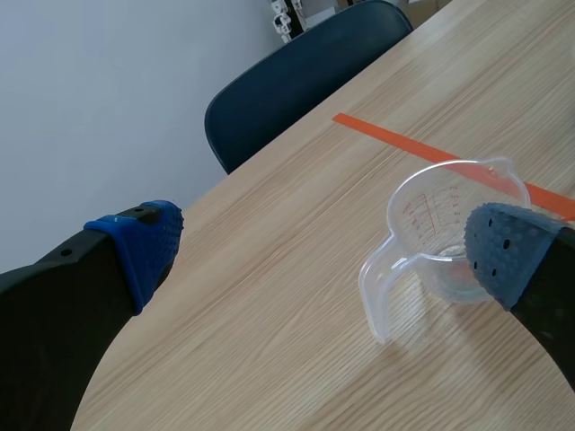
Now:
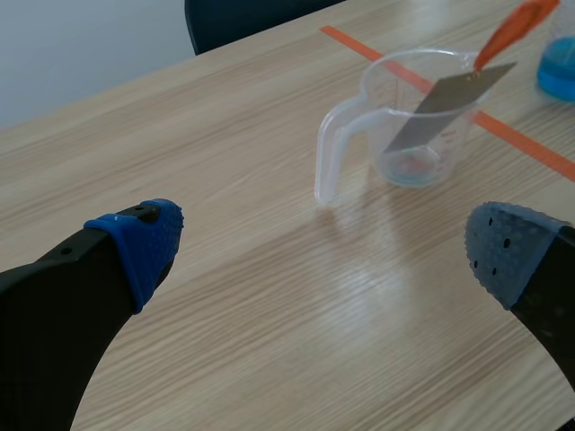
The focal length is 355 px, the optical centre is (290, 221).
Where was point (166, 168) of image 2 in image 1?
[222, 314]
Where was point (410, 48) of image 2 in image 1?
[428, 119]
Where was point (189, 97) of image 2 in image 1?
[228, 226]
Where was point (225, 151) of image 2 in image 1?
[273, 284]
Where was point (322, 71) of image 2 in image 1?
[346, 168]
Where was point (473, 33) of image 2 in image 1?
[491, 85]
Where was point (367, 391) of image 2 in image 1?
out of view
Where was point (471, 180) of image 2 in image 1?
hidden
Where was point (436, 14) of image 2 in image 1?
[445, 72]
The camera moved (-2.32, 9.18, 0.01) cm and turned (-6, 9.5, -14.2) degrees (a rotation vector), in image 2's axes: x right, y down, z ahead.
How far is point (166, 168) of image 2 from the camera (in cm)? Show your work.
Same point in image 1: (222, 314)
Lens distortion: small
Corrected for the turn = (222, 314) rotated by (6, -9.5, 14.2) degrees = (144, 252)
Disparity in y = 252 − 168 = 84 px
Pixels from centre = 252 − 221 = 31 px
Depth = (focal length × move down − pixels from centre × move ahead) ÷ disparity = (355 × 9.18 − 31 × 0.01) ÷ 84 = (3258.9 − 0.31) ÷ 84 = 3258.59 ÷ 84 = 38.8 cm
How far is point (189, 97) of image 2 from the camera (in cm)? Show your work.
Same point in image 1: (228, 226)
Lens distortion: small
Corrected for the turn = (228, 226) rotated by (6, -9.5, 14.2) degrees = (170, 165)
Disparity in y = 165 − 97 = 68 px
Pixels from centre = 165 − 221 = -56 px
Depth = (focal length × move down − pixels from centre × move ahead) ÷ disparity = (355 × 9.18 − (-56) × 0.01) ÷ 68 = (3258.9 − (-0.56)) ÷ 68 = 3259.46 ÷ 68 = 47.9 cm
